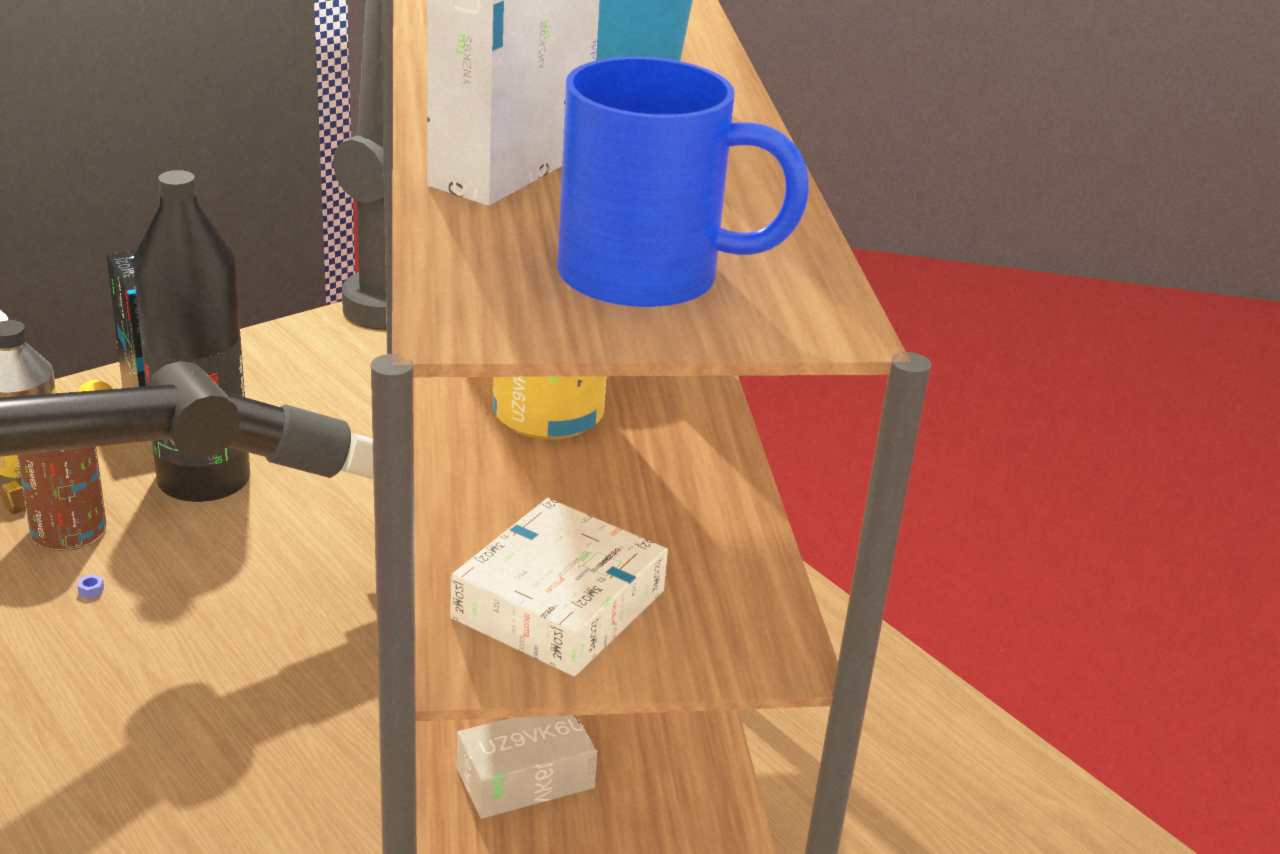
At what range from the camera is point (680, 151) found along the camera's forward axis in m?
0.665

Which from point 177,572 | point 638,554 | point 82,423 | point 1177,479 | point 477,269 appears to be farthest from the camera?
point 1177,479

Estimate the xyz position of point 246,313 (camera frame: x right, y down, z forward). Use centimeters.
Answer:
(-52.0, -15.0, 212.4)

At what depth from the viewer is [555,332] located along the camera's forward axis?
2.219ft

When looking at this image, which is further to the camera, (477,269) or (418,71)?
(418,71)

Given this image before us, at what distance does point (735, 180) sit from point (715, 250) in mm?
124

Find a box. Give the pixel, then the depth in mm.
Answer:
(525, 762), 938 mm

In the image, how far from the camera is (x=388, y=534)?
26.75 inches

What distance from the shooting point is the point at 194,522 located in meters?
1.487

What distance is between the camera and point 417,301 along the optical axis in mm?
691

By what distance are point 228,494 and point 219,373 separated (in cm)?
13.3

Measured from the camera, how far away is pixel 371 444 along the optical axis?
4.345 ft

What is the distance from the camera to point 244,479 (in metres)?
1.538

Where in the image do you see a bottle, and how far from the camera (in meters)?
(190, 326), 1.416 meters

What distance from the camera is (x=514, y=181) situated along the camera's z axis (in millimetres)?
789

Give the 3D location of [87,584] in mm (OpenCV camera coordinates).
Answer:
(-480, 137, 1394)

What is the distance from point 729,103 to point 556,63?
0.143 meters

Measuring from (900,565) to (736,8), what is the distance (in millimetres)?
1511

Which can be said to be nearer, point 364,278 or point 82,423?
point 82,423
